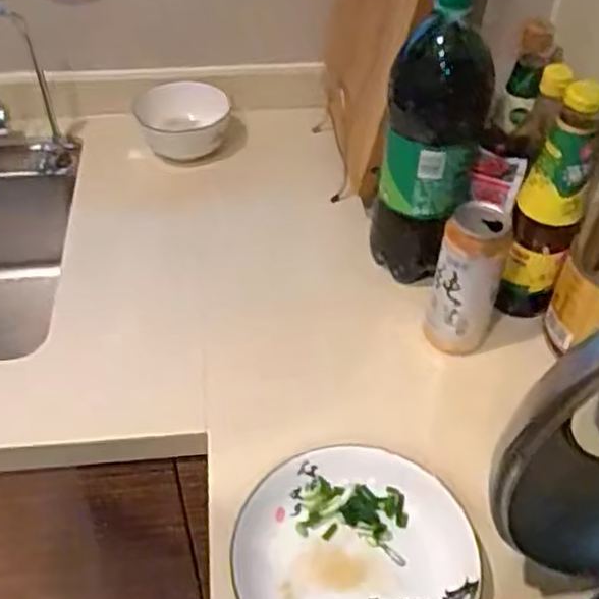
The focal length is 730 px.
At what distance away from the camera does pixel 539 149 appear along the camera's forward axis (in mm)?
721

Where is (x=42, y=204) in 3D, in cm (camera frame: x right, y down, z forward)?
(-36.1, -13.4, 102.4)

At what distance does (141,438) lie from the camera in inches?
27.53

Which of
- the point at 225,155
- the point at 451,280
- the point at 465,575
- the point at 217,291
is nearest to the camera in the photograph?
the point at 465,575

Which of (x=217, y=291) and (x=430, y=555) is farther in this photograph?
(x=217, y=291)

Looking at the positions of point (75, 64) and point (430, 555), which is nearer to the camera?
point (430, 555)

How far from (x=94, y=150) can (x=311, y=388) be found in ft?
1.803

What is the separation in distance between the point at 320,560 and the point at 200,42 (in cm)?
72.3

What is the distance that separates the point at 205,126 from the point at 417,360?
0.426 m

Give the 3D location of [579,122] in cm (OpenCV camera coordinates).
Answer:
(25.0, -15.8, 64.9)

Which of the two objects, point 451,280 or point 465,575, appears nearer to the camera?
point 465,575

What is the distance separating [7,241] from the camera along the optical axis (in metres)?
1.079

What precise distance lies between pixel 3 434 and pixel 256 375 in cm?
25.4

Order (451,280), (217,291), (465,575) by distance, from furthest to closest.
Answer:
(217,291) → (451,280) → (465,575)

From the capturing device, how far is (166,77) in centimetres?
101.9

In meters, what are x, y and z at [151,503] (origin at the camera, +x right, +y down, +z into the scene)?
(-0.166, 0.229, 0.815)

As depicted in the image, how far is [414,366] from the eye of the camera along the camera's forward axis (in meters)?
0.782

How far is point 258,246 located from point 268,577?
44.6cm

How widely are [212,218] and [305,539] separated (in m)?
0.490

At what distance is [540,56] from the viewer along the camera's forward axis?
2.545ft

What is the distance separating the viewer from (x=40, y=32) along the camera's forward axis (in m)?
1.005

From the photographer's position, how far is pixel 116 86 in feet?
3.313

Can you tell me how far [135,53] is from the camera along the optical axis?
104.9cm
